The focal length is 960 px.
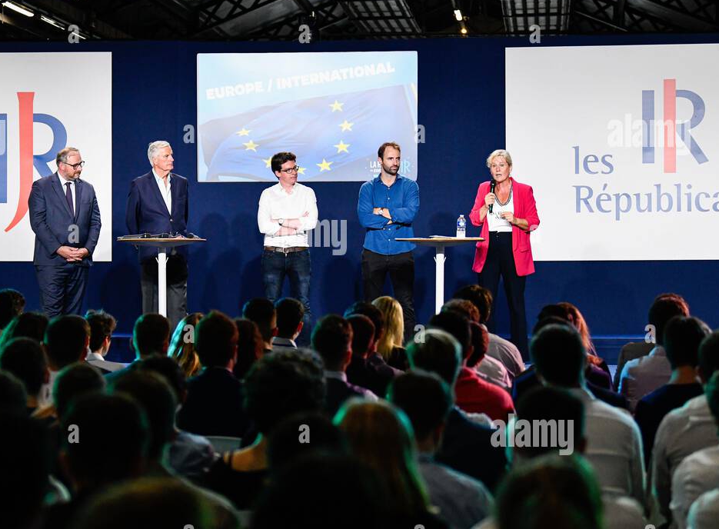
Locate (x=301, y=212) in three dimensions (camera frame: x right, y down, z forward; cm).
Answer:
(-48, -43, 795)

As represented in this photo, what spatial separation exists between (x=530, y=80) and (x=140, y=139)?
147 inches

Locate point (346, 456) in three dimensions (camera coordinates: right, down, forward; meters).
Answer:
(-0.02, 0.27, 1.35)

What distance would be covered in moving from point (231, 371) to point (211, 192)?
5827 millimetres

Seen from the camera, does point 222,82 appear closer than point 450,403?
No

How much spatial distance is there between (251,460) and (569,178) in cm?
702

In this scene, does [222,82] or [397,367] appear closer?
[397,367]

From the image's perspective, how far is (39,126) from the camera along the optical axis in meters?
9.01

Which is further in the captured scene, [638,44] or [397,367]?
[638,44]

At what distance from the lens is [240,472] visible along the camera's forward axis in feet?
8.18

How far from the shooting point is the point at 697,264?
29.9ft

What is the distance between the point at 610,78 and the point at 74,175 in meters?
4.93

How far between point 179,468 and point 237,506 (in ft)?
0.74

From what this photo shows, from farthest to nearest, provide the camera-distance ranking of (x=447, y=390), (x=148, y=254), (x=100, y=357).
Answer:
(x=148, y=254)
(x=100, y=357)
(x=447, y=390)

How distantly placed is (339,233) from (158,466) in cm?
713

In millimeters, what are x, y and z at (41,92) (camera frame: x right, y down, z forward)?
(-3020, -1632, 9011)

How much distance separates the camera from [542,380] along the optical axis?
325 cm

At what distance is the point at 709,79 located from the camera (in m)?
9.03

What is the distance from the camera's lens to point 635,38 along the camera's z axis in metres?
9.09

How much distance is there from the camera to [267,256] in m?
7.98

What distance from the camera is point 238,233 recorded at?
9.19 m

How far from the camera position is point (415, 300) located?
30.1ft

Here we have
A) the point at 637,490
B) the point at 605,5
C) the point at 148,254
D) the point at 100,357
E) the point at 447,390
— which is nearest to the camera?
the point at 447,390
